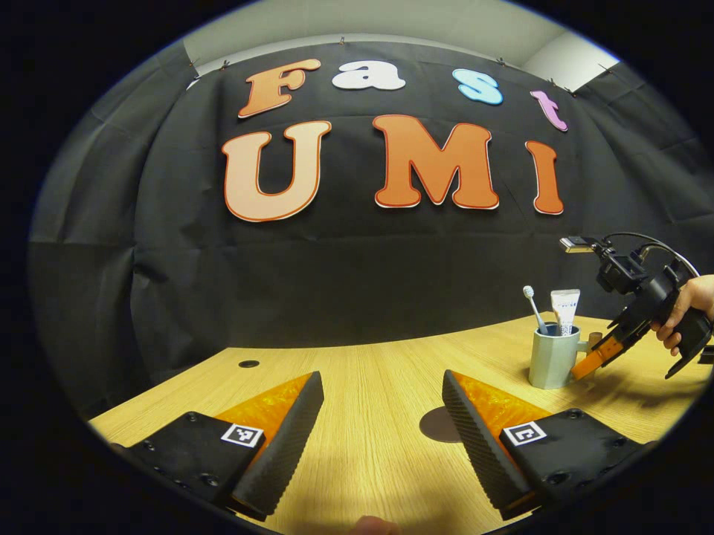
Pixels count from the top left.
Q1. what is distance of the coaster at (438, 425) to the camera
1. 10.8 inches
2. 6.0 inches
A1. 1

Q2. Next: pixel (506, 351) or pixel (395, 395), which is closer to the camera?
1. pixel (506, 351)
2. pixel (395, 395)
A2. 2

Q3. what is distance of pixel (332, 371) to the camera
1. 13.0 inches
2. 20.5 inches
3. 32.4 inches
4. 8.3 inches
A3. 2

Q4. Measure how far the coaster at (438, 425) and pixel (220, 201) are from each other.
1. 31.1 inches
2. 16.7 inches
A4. 1

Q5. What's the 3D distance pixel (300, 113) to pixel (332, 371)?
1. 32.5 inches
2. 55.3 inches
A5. 1

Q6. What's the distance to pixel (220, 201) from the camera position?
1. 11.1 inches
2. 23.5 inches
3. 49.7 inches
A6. 2

